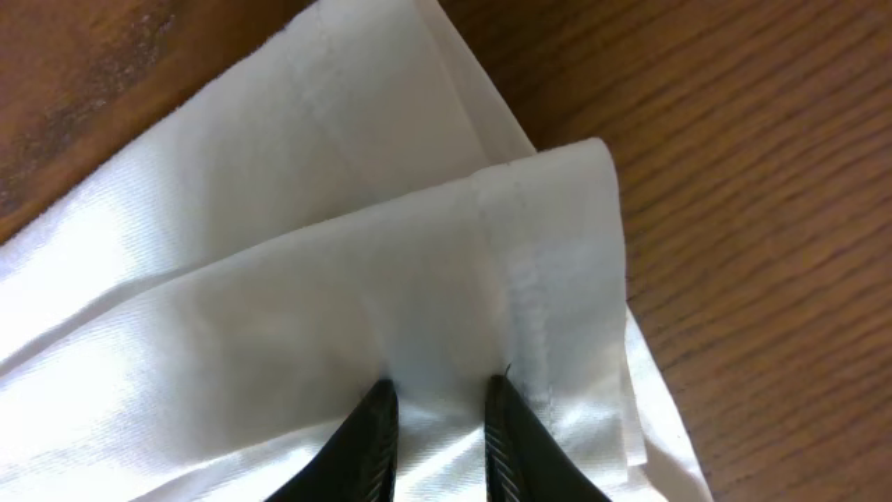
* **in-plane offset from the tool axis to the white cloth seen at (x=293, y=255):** 0.029 m left, then 0.034 m up
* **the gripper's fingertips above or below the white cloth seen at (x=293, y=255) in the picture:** below
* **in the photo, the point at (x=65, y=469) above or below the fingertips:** below
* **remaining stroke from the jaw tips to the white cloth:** 0.007 m
